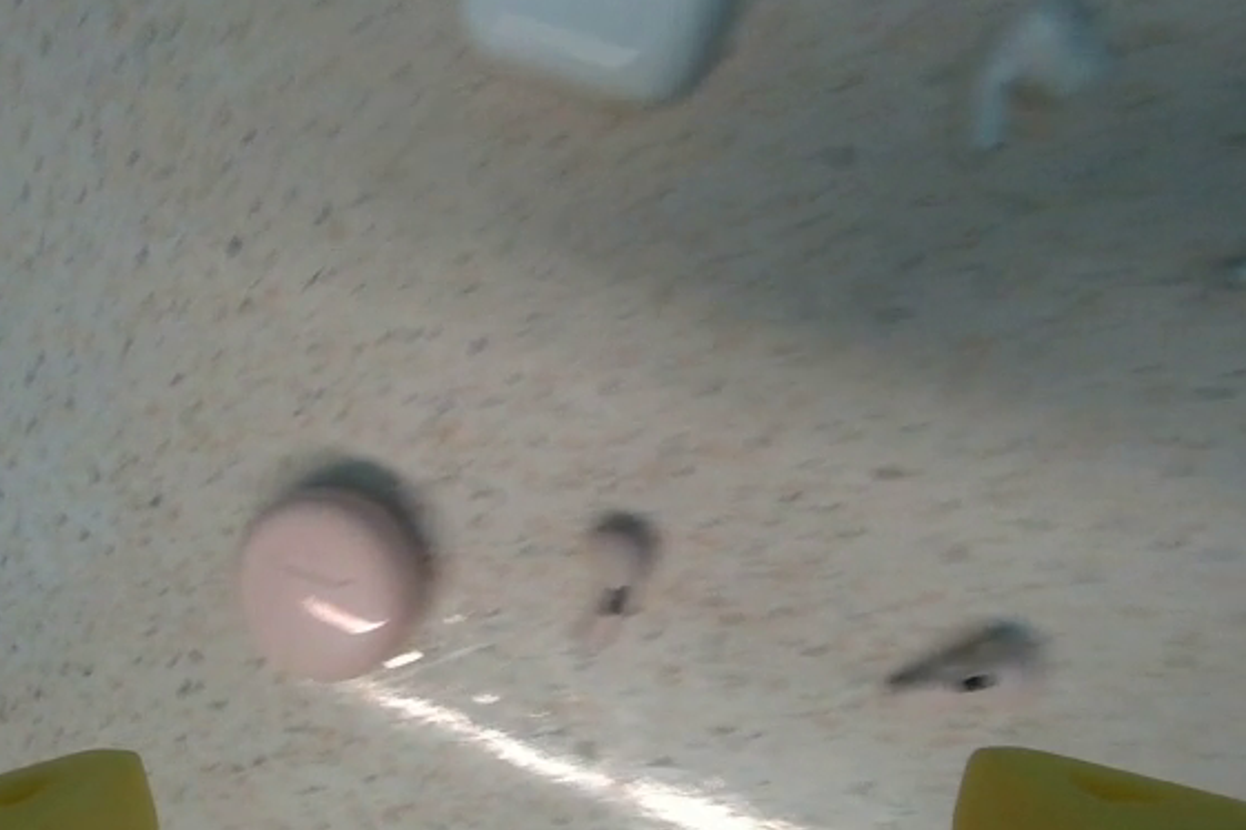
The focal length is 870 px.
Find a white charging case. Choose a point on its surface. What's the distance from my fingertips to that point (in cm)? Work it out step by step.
Where the fingertips would meet: at (551, 793), depth ≈ 9.3 cm
White charging case: at (611, 12), depth ≈ 18.8 cm
Ahead = object depth − fingertip depth = 18.8 − 9.3 = 9.5 cm
Right of the fingertips ≈ 1.5 cm
Down from the fingertips ≈ -13.4 cm
Distance = √(ahead² + right² + down²) = √(9.5² + 1.5² + (-13.4)²) = 16.5 cm
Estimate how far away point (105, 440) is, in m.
0.244
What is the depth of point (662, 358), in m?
0.212
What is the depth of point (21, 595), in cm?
25.4
